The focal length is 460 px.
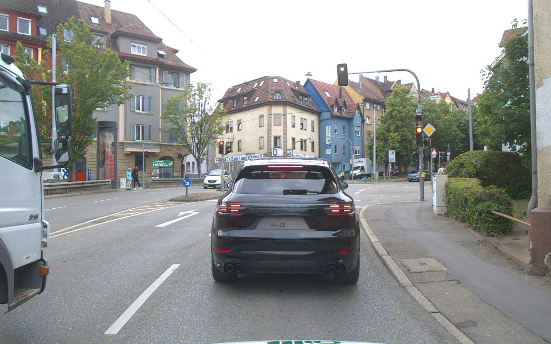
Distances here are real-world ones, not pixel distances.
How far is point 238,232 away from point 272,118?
64049 millimetres

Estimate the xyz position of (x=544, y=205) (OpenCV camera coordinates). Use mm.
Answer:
(3619, 473, 6348)

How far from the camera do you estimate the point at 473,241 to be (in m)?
8.56

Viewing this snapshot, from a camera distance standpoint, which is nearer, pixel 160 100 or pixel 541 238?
pixel 541 238

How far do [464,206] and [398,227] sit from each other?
153 cm

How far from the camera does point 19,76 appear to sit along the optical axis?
3711 mm

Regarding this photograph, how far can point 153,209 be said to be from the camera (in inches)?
661

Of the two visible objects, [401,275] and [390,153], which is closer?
[401,275]

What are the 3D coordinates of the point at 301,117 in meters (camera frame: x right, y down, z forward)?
(3.47, -7.88, 73.71)

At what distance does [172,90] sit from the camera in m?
56.9

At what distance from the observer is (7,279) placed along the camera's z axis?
3.82 meters

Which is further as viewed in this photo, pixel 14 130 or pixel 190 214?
pixel 190 214

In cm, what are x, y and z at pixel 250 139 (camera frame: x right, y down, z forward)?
(-455, -441, 7261)

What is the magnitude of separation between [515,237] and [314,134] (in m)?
69.6

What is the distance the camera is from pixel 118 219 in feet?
43.9

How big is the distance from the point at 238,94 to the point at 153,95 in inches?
1007

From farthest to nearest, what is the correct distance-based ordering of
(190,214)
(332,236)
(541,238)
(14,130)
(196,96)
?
(196,96), (190,214), (541,238), (332,236), (14,130)

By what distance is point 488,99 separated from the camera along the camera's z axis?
56.2 feet

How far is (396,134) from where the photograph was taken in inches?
2483

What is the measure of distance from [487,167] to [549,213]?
10278mm

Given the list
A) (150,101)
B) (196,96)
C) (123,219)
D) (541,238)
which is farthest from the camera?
(150,101)

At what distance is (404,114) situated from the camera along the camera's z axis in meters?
63.4

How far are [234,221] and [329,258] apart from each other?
3.98ft
